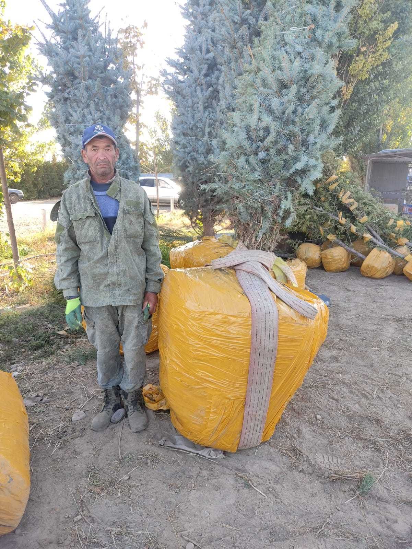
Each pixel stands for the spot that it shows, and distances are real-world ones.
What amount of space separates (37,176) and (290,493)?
22.5 metres

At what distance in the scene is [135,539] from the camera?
61.7 inches

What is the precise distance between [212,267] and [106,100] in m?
2.35

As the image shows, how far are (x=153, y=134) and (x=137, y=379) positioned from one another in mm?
8173

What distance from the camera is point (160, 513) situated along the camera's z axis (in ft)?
5.53

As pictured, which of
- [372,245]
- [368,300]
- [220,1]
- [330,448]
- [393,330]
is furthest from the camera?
[372,245]

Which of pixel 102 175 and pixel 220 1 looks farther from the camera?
pixel 220 1

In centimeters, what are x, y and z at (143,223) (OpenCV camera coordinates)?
(-40, -32, 221)

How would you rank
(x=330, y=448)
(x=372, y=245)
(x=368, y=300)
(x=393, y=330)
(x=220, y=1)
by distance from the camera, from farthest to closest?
(x=372, y=245) → (x=368, y=300) → (x=393, y=330) → (x=220, y=1) → (x=330, y=448)

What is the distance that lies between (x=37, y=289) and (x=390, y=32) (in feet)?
22.7

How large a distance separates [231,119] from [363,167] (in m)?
10.4

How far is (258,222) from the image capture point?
2508 mm

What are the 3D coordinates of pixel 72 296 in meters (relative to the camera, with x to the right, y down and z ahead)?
(-0.82, 0.13, 2.14)

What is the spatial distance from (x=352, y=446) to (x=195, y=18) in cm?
397

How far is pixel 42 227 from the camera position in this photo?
950 cm

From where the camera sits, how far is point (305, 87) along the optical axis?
7.12ft

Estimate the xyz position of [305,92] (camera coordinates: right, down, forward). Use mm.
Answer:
(619, -1130, 2172)

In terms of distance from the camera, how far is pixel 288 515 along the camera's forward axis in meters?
1.68

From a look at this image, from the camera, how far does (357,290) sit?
197 inches

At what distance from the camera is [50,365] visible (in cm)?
308

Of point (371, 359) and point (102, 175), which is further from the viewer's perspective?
point (371, 359)

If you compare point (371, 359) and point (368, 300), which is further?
point (368, 300)

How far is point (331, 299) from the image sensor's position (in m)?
4.62
